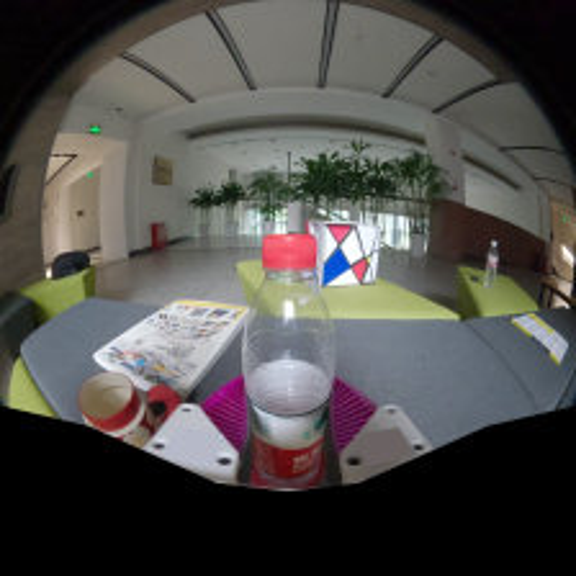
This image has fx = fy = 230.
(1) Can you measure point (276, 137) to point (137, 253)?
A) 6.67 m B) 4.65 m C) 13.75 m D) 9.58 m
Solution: B
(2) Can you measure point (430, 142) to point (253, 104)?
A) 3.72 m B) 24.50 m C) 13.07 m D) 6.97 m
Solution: A
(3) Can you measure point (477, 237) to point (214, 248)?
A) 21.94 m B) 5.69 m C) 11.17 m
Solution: B
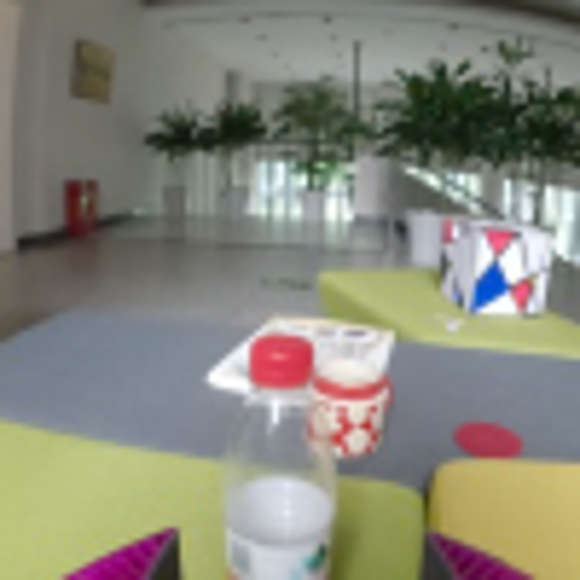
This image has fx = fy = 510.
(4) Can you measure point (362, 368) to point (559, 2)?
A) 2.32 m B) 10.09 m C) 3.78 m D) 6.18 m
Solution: D
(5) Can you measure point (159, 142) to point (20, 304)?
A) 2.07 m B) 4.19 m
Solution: B
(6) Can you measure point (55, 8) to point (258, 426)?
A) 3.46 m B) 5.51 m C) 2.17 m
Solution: B
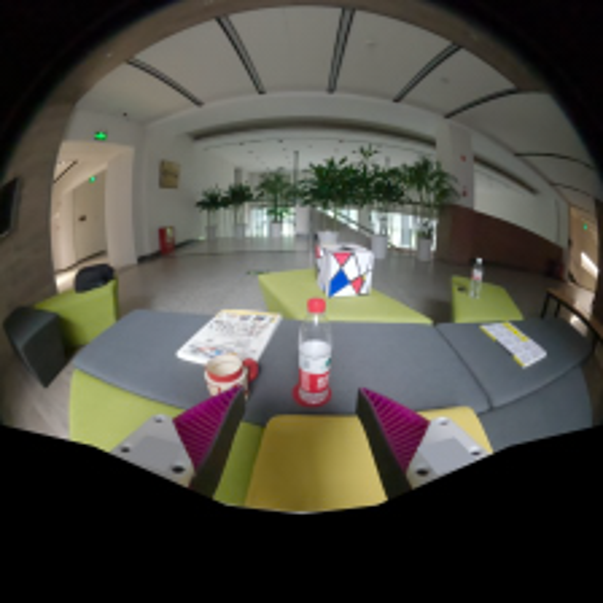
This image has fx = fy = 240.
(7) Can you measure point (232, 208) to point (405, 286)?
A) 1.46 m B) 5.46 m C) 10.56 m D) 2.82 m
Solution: B
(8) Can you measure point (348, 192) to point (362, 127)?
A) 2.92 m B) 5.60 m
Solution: A
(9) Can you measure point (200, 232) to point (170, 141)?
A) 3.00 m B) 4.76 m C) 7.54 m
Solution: A
